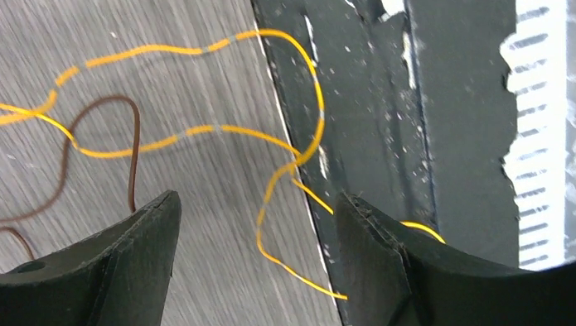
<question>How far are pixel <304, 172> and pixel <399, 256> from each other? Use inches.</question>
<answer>3.7 in</answer>
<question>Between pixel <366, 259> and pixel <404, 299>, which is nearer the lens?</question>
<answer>Pixel <404, 299></answer>
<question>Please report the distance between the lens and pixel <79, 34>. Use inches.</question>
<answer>5.5 in</answer>
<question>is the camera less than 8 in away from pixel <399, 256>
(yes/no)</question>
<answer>Yes</answer>
